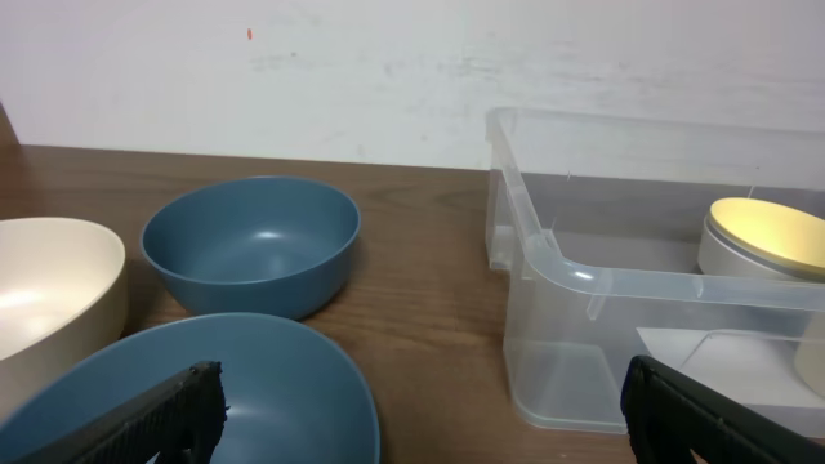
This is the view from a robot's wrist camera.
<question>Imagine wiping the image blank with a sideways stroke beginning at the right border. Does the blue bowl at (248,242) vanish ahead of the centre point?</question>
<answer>no</answer>
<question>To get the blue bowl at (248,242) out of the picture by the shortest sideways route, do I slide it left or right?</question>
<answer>left</answer>
